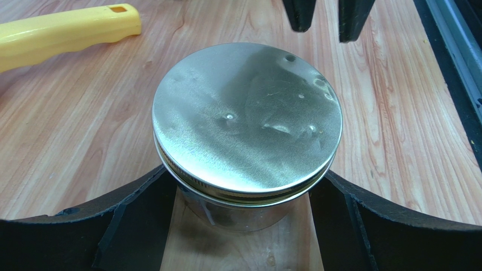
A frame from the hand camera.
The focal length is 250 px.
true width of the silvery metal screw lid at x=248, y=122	8 centimeters.
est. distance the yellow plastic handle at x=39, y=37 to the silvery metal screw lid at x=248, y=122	17 centimeters.
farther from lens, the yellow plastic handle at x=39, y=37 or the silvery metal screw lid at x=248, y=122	The yellow plastic handle.
